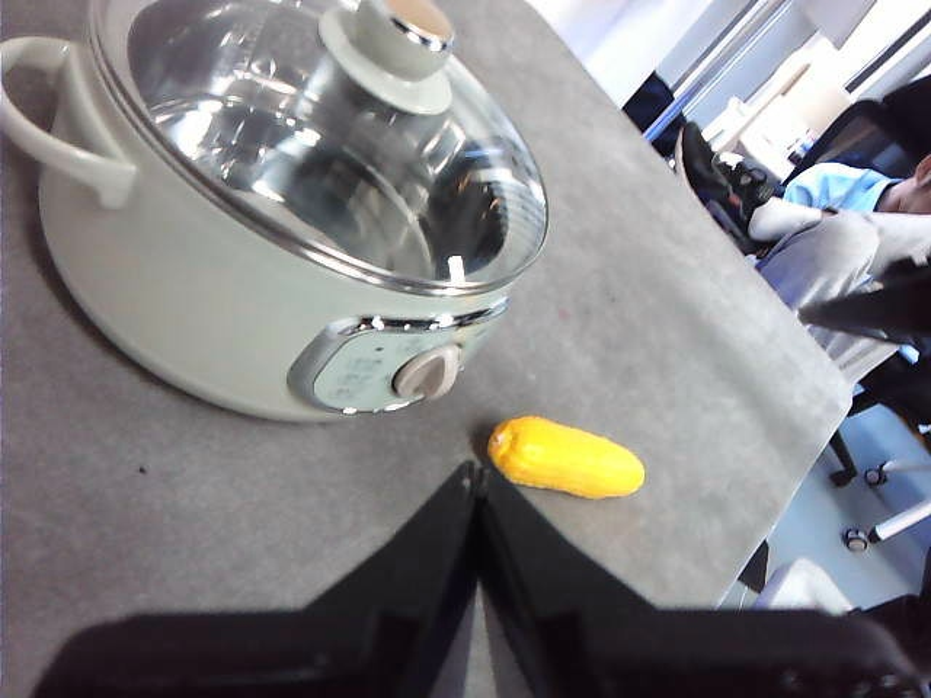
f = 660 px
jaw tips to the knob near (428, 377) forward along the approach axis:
0.194 meters
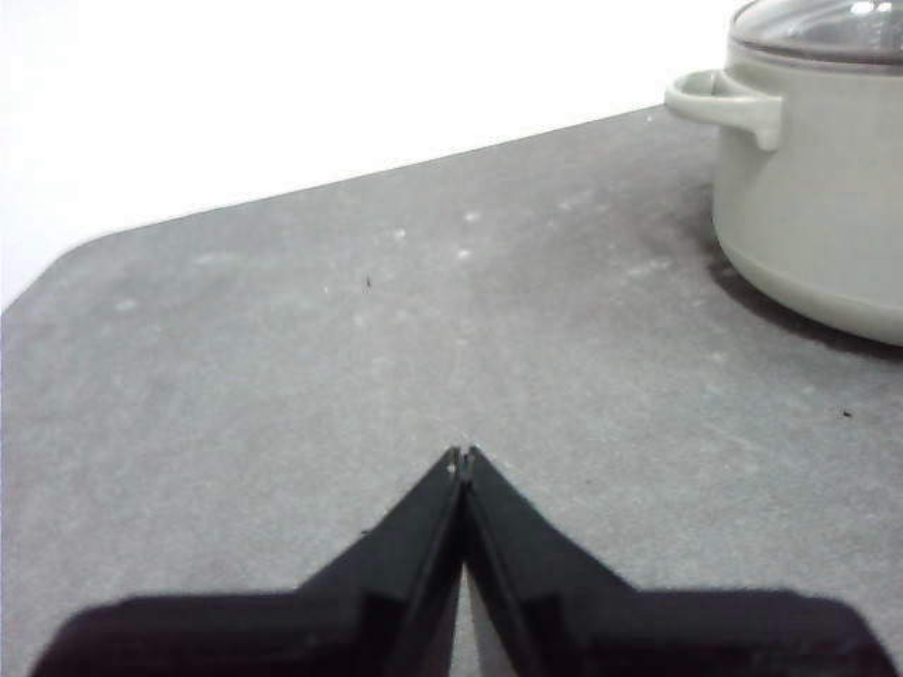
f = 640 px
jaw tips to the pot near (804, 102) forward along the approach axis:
0.184 meters
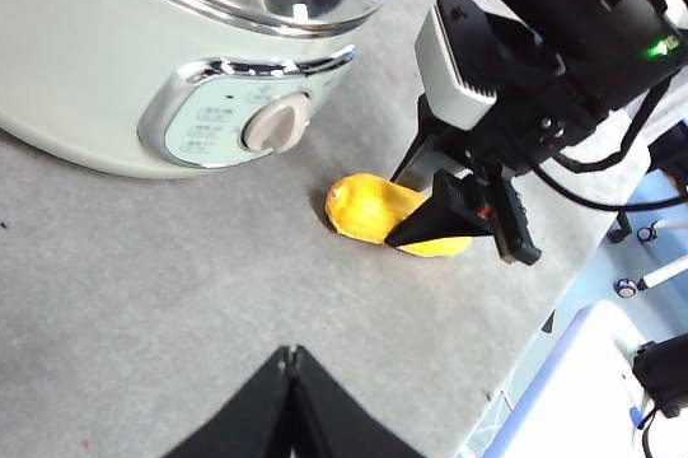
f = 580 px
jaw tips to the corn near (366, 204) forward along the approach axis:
0.259 meters
